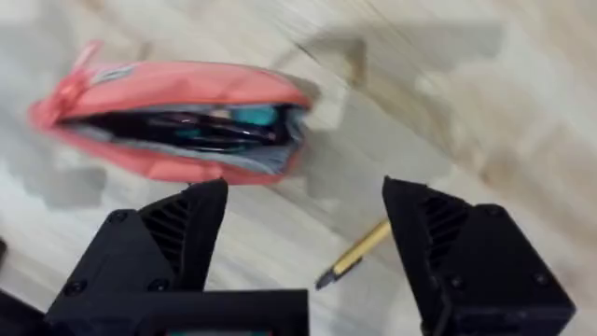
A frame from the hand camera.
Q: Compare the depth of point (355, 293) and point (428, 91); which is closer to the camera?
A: point (428, 91)
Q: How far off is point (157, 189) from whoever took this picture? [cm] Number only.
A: 37.0
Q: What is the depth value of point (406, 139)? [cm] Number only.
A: 33.6
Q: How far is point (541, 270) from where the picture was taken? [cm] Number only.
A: 10.9
